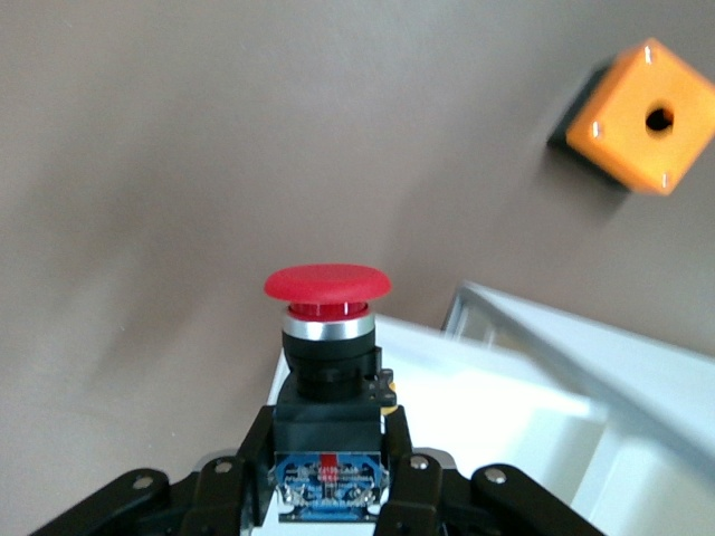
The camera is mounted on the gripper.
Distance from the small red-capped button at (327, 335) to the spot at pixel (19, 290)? Approximately 36.3 centimetres
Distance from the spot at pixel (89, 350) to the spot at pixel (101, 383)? Approximately 3.2 centimetres
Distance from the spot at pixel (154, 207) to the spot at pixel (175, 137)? Approximately 5.9 centimetres
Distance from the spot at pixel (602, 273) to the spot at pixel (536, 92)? Approximately 16.9 centimetres
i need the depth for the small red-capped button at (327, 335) Approximately 12.8 centimetres
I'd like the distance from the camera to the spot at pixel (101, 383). Approximately 38.2 centimetres
